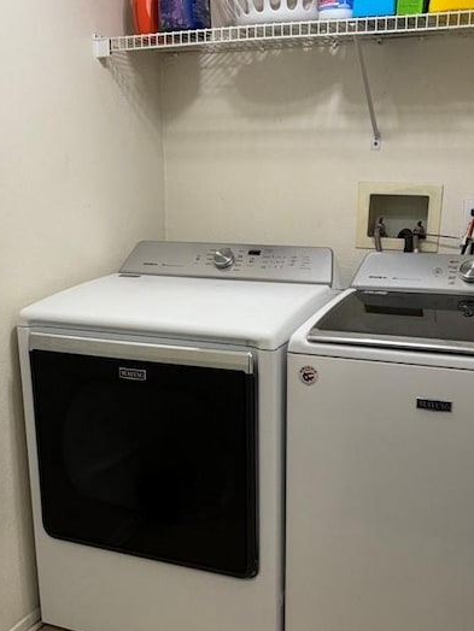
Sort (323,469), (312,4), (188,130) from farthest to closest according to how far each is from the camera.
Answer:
(188,130)
(312,4)
(323,469)

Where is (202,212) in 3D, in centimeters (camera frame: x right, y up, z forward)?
(-12, 34, 256)

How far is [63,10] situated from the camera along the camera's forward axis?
6.77 ft

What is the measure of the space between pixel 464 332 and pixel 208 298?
65 cm

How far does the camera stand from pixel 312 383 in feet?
5.58

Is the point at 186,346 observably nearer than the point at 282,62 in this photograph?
Yes

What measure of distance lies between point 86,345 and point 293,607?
0.81 meters

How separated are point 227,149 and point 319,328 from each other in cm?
96

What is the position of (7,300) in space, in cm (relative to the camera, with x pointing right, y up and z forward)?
(-58, 4, 193)

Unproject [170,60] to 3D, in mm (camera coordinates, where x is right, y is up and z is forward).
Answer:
(-213, 815, 2506)

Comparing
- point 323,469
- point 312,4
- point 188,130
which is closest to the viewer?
point 323,469

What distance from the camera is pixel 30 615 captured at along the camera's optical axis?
6.89 feet

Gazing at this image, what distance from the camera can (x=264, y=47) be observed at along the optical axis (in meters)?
2.34

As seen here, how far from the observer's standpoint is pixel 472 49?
7.07 feet

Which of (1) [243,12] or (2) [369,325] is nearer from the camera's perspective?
(2) [369,325]

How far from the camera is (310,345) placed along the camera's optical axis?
5.58 ft

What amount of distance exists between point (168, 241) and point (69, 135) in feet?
1.67

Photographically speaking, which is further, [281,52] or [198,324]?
[281,52]

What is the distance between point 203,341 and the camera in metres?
1.75

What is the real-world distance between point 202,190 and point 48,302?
783 millimetres

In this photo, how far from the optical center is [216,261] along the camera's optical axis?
2.26 m

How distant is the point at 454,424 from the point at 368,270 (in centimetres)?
63

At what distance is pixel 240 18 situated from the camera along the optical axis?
2098 mm
